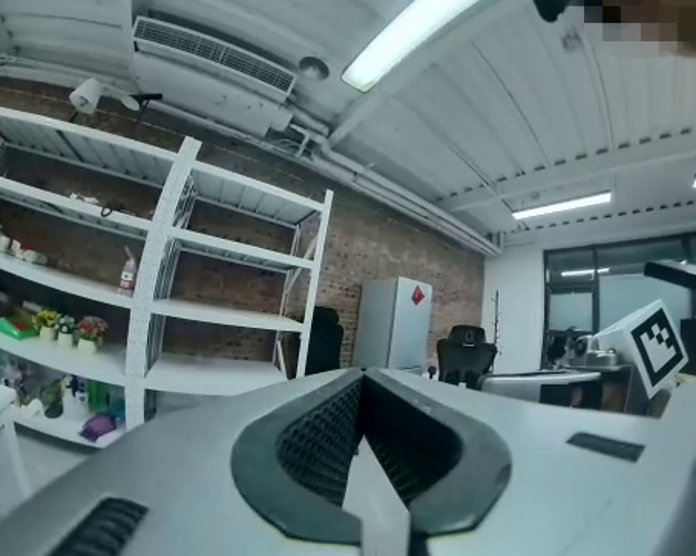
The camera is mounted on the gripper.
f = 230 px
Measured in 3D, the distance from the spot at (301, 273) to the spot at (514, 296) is 3914 mm.
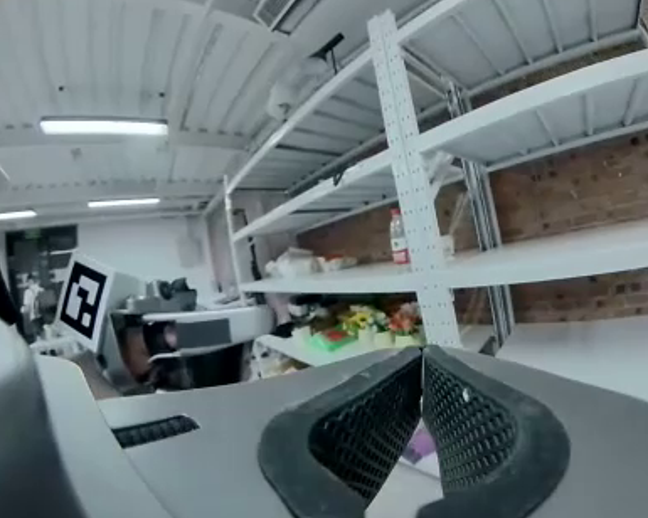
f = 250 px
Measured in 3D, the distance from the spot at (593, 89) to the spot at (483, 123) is 288 mm.
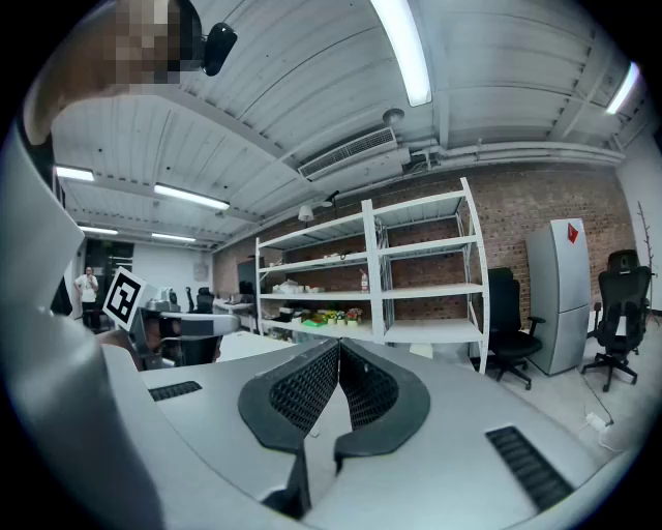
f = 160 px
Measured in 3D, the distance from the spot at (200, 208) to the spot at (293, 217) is 2220 mm.
